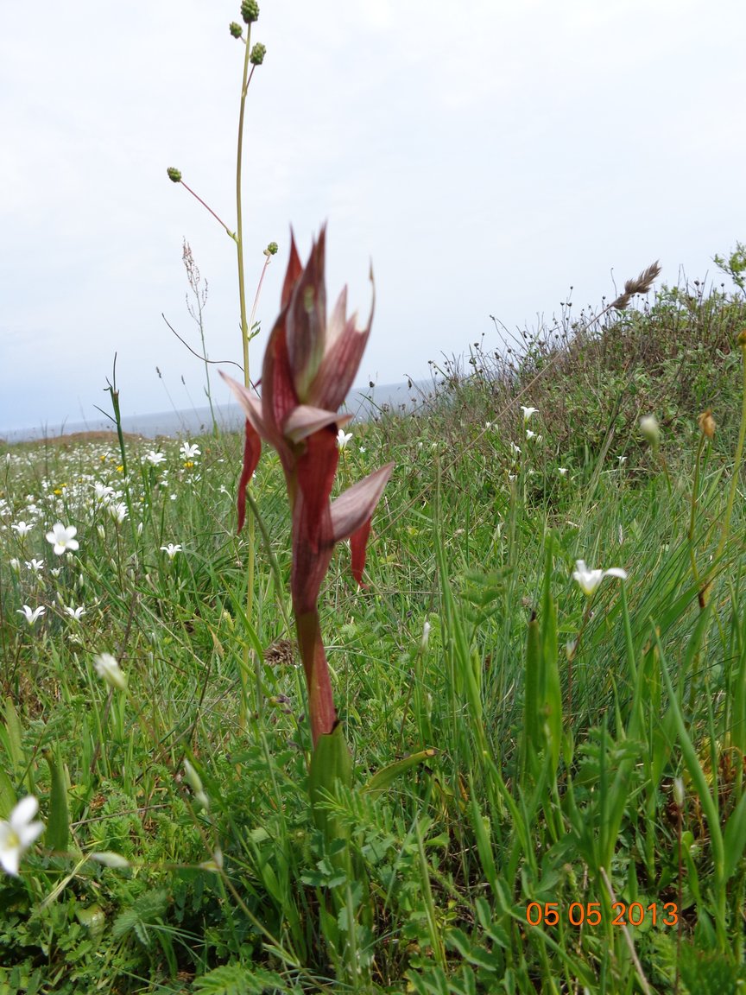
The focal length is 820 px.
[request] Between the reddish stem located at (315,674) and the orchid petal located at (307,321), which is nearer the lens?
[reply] the orchid petal
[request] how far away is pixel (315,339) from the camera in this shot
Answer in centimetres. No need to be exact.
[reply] roughly 24 centimetres
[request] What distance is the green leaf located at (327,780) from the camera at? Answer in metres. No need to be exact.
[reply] roughly 0.27 metres
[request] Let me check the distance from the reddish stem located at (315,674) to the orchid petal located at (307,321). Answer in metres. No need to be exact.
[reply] roughly 0.12 metres
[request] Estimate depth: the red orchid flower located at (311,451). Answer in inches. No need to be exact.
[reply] roughly 10 inches
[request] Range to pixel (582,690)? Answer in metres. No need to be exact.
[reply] roughly 0.38 metres
